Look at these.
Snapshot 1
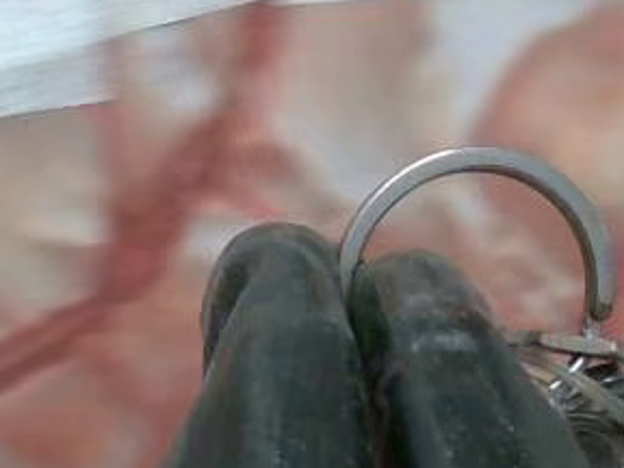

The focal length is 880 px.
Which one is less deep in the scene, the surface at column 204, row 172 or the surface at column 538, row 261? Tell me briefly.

Should be the surface at column 204, row 172.

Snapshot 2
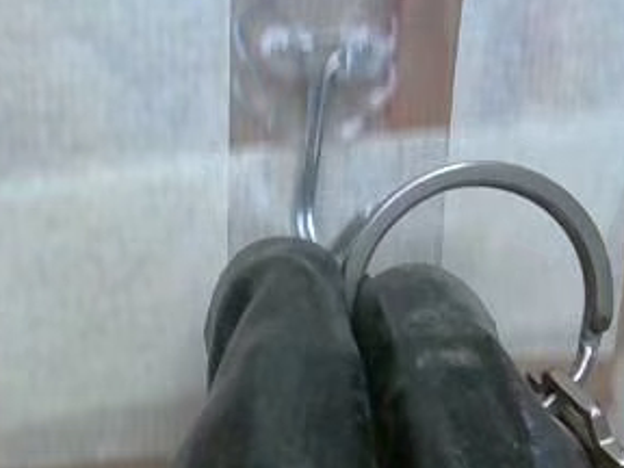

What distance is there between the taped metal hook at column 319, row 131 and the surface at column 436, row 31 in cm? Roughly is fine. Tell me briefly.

Looks like 2 cm.

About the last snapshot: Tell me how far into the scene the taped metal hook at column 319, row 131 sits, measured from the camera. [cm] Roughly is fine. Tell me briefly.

11 cm.

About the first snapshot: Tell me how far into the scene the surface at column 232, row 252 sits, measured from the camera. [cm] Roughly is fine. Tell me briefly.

Approximately 12 cm.

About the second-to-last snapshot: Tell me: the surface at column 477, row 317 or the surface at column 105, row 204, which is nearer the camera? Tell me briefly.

the surface at column 477, row 317

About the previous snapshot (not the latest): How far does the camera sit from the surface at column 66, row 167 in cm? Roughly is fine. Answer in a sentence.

That's 17 cm.

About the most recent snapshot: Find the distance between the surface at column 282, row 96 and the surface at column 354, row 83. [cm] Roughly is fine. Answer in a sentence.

They're about 1 cm apart.

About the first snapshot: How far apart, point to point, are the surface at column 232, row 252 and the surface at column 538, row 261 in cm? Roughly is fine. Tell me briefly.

12 cm

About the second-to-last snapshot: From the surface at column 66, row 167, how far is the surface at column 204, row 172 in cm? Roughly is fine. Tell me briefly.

About 3 cm apart.

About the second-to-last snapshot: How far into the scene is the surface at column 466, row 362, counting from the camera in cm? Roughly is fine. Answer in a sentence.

The surface at column 466, row 362 sits about 7 cm away.

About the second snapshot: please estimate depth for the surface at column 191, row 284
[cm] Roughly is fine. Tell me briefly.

Looks like 11 cm.

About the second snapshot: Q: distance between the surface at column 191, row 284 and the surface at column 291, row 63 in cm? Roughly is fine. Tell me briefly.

Estimated: 3 cm.

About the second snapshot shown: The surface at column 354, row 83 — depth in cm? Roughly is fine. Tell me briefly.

Around 11 cm.

